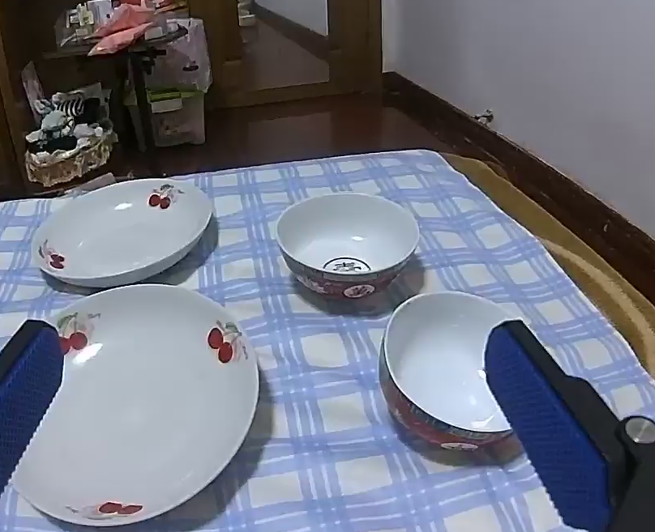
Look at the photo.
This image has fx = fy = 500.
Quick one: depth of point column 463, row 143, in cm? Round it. 175 cm
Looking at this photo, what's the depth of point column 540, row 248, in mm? 456 mm
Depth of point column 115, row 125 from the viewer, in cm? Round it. 158 cm
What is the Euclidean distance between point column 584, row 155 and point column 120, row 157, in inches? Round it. 57 in
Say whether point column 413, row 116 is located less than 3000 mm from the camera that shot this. yes
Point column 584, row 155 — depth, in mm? 1217 mm
